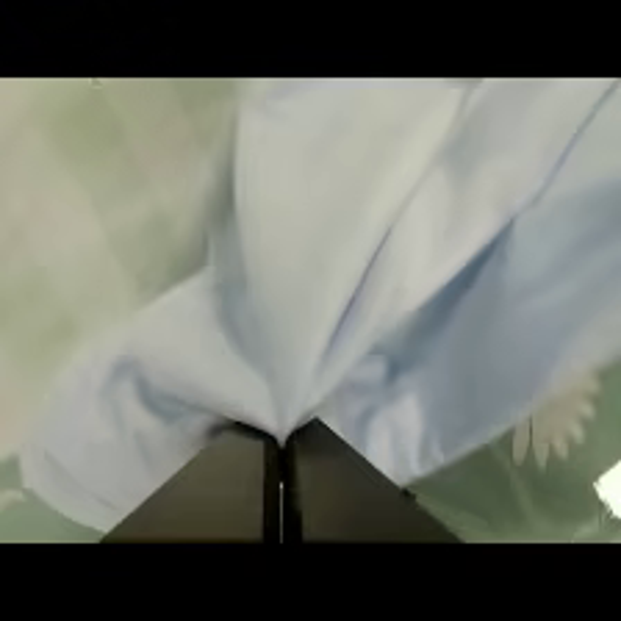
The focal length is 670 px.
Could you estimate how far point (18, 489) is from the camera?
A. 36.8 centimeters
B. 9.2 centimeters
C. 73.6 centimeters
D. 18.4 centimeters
A. 36.8 centimeters
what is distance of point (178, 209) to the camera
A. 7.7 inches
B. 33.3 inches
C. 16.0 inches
C. 16.0 inches
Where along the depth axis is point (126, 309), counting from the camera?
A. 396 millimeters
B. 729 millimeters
A. 396 millimeters
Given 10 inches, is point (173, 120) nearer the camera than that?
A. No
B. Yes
A. No
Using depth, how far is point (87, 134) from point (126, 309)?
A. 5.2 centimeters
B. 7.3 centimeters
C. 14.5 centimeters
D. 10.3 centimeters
D. 10.3 centimeters
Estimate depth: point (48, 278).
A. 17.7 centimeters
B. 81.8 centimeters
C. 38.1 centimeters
C. 38.1 centimeters
